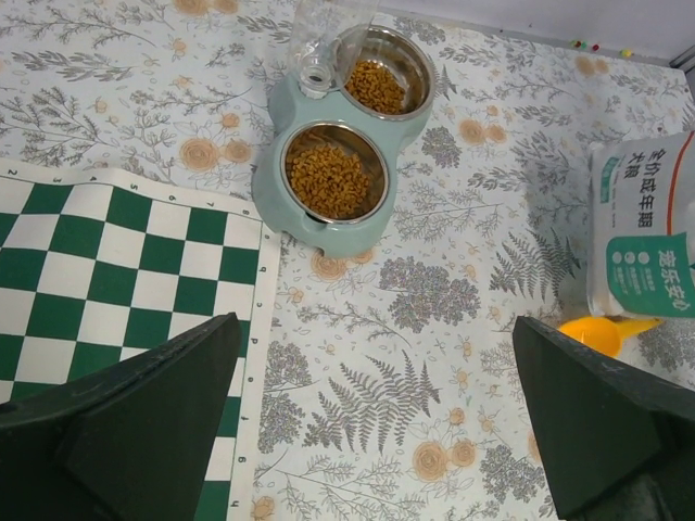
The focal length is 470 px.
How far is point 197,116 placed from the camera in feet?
1.743

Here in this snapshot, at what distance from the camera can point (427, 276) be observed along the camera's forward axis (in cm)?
55.2

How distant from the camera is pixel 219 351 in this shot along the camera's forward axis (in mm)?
134

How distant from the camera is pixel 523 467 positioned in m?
0.514

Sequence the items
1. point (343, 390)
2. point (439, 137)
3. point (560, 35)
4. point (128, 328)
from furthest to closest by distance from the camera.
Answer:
point (560, 35) > point (439, 137) > point (343, 390) > point (128, 328)

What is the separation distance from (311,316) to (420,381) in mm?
141

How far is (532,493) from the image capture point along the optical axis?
0.507 m

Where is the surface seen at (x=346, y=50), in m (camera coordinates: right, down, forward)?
(0.000, -0.209, 0.467)

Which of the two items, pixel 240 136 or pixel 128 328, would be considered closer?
pixel 128 328

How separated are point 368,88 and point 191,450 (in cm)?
53.6

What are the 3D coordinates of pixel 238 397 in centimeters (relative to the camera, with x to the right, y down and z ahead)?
(-10.4, 13.2, 45.4)

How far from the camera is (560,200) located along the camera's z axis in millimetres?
650

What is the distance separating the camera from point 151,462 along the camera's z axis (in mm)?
95

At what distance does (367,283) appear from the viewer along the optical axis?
52.8cm

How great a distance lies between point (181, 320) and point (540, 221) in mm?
470

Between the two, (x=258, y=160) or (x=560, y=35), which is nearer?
(x=258, y=160)

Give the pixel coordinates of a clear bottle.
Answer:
(318, 49)

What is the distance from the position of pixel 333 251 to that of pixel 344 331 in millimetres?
87
